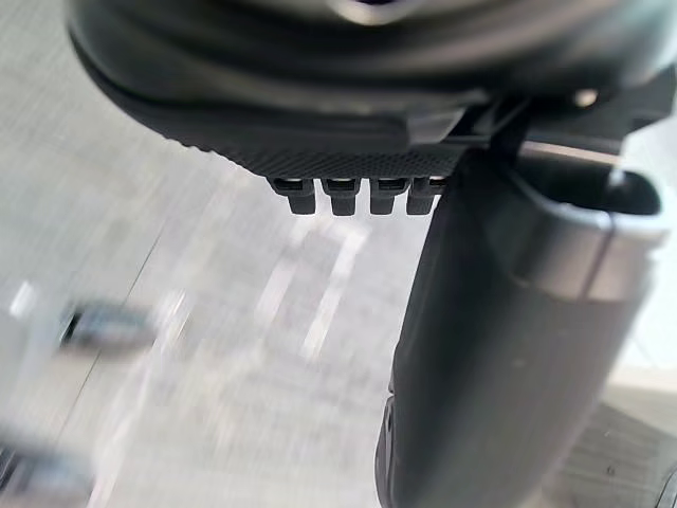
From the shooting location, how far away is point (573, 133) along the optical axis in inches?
1.76

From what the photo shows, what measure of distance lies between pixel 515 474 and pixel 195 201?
61.6 centimetres

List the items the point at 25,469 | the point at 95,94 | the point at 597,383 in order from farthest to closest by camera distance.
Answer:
the point at 95,94 → the point at 25,469 → the point at 597,383

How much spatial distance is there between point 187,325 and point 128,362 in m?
0.10

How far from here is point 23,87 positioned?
0.45 m

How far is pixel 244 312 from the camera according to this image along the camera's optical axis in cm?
59.1

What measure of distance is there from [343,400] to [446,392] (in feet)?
2.19

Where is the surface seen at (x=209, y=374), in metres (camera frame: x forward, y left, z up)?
(0.554, 0.257, -0.183)

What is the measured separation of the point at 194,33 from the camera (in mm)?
40

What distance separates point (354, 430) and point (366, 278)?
0.33 metres

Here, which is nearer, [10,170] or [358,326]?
[10,170]

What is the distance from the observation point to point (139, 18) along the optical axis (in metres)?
0.04

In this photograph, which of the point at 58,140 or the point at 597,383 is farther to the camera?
the point at 58,140

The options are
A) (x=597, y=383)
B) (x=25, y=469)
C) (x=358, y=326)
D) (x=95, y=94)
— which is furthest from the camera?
(x=358, y=326)

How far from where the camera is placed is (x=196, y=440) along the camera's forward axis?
53.4cm

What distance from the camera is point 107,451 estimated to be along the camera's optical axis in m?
0.47

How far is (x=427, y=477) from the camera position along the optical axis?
0.06 meters

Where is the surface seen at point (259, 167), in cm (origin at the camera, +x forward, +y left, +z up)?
(7.6, 2.3, 2.5)

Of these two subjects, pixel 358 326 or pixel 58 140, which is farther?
pixel 358 326

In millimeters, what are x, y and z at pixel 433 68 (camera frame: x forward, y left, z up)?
(41, -10, 26)

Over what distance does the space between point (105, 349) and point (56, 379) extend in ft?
0.23

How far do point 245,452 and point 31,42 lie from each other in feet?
2.47

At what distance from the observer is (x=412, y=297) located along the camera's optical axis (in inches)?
2.66
